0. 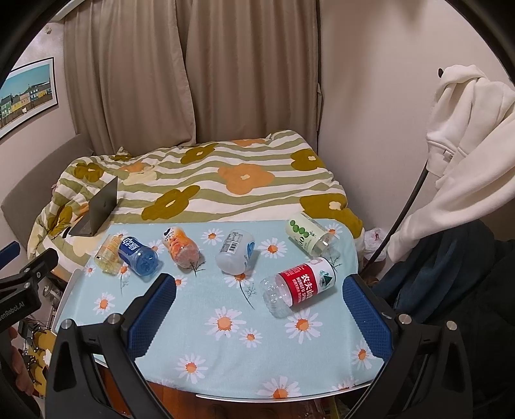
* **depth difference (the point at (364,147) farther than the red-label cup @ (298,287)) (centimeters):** 55
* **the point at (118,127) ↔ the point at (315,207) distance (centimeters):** 179
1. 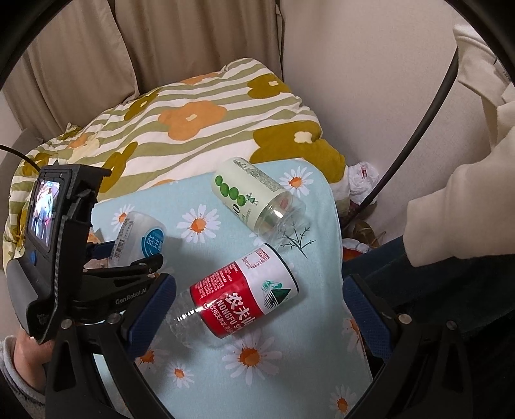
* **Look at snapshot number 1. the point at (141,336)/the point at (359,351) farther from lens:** point at (359,351)
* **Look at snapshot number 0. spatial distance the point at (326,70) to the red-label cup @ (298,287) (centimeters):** 143
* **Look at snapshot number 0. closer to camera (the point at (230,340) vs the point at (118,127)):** point at (230,340)
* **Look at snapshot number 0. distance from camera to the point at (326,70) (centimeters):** 104
